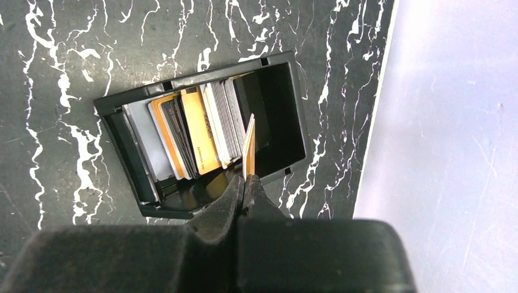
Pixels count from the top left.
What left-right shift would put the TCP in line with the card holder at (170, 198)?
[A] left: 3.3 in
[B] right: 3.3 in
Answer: A
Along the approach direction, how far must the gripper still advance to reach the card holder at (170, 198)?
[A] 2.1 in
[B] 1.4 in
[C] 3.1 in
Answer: A
